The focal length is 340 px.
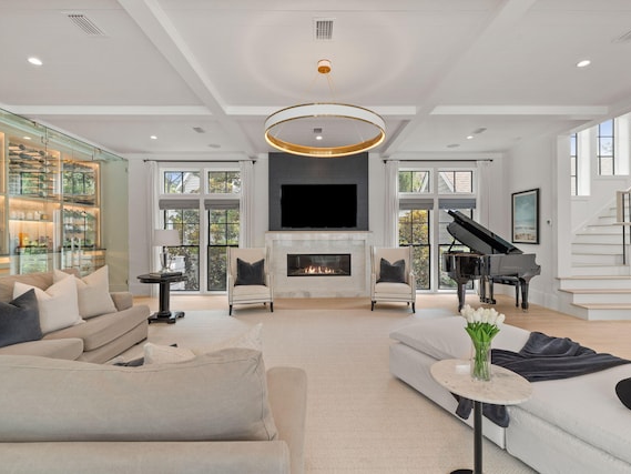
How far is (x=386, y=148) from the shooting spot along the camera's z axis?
6.64 m

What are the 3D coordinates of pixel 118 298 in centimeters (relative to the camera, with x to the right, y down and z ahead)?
(-227, 70, 395)

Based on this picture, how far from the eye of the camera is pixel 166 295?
5222 millimetres

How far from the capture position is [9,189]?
15.1 feet

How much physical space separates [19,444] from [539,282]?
7.15 m

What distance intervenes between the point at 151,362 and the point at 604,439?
1934mm

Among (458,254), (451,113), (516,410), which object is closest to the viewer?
(516,410)

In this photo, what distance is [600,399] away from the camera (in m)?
1.69

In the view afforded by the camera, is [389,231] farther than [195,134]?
Yes

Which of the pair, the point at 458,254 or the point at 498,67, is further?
the point at 458,254

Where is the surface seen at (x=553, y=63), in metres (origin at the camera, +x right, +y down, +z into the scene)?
(2.47, -1.79, 3.51)

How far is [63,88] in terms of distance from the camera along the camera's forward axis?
4136 mm

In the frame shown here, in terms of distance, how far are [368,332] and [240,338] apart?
129 inches

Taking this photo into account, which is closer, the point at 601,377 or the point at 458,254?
the point at 601,377

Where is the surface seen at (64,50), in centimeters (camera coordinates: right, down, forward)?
(-240, -179, 329)

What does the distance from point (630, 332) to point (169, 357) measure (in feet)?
18.1

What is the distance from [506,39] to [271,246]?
203 inches

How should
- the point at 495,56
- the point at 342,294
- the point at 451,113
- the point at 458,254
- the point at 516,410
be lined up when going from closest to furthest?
the point at 516,410 < the point at 495,56 < the point at 451,113 < the point at 458,254 < the point at 342,294

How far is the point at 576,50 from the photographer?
128 inches

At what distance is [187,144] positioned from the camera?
6.50 metres

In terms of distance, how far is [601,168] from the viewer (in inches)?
280

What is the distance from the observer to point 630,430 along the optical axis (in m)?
1.46

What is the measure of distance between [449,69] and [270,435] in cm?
374
